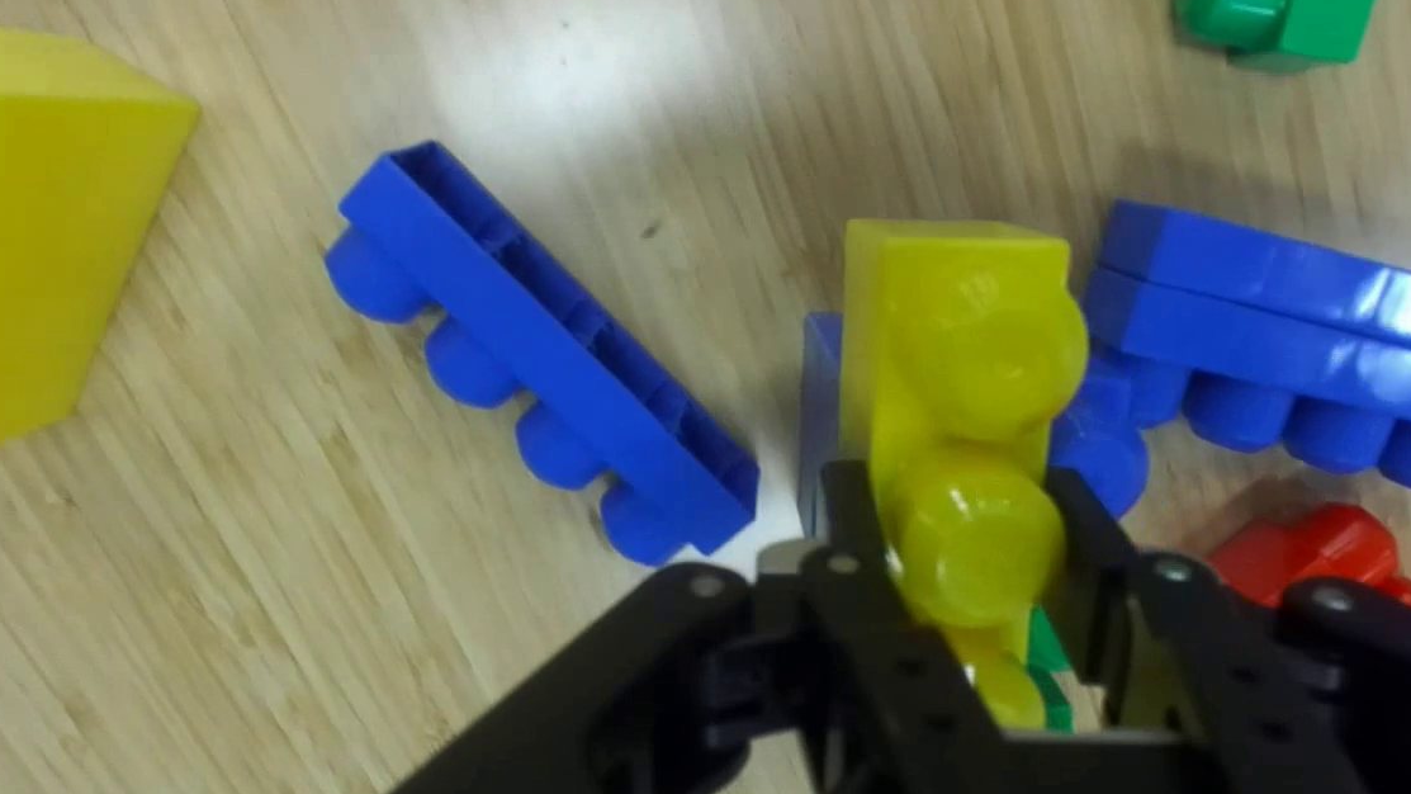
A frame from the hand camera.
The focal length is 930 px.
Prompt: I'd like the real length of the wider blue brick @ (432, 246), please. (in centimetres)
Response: I'd say 12.1 centimetres.

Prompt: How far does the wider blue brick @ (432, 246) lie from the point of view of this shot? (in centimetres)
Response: 21.6 centimetres, roughly.

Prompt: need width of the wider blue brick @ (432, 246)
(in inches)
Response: That'd be about 1.5 inches.

